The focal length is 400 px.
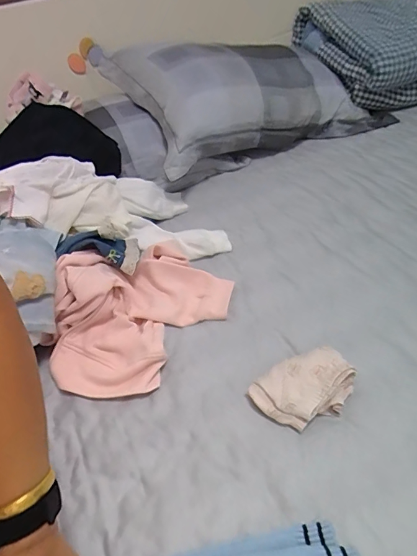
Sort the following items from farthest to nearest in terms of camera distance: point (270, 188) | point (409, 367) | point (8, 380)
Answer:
point (270, 188) > point (409, 367) > point (8, 380)

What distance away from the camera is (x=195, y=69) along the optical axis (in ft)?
3.34

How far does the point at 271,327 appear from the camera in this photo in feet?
2.23

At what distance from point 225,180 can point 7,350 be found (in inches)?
32.15

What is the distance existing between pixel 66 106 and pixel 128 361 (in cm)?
67.0

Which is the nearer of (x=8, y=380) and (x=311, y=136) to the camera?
(x=8, y=380)

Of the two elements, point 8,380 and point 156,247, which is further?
point 156,247

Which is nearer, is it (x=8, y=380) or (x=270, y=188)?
(x=8, y=380)

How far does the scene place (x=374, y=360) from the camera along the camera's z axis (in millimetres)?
606

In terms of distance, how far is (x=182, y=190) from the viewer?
1.03 meters

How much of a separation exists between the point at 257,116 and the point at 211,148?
143mm

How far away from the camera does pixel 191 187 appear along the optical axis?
1.02 metres

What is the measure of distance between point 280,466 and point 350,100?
1.11 metres

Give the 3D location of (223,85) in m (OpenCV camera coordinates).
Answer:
(0.038, -0.479, 1.005)

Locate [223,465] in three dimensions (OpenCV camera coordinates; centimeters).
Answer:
(2.0, 24.2, 52.2)

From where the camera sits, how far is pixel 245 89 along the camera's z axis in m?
1.01

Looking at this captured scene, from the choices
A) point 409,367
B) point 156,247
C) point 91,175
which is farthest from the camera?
point 91,175

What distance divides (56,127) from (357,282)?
0.77m

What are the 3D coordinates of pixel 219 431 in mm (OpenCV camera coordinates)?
(16, 211, 554)

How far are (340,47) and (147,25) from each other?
59.0 cm

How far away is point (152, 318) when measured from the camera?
693mm

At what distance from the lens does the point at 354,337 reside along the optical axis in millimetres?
640

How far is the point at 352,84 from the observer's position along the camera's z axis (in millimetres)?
1205
